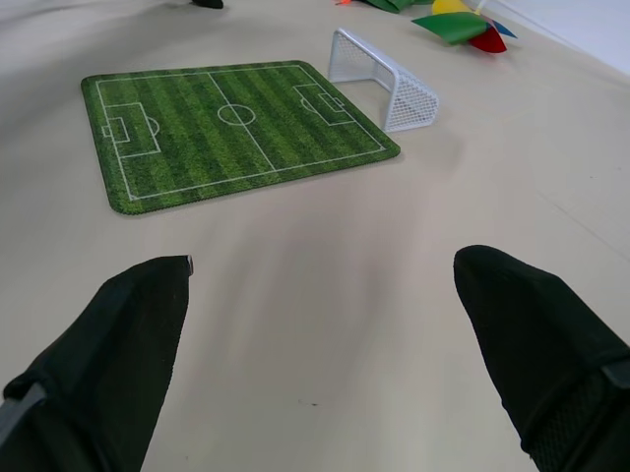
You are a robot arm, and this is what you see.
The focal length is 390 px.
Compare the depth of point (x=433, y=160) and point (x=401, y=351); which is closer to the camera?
Point (x=401, y=351)
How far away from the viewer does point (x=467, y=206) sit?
30.5 cm
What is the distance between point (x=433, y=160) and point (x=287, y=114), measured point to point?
14.0 cm
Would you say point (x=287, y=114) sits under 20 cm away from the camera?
No
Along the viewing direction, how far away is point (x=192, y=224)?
25.2 cm
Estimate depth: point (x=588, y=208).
32.5 cm
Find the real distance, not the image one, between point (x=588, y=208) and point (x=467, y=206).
11.5 cm
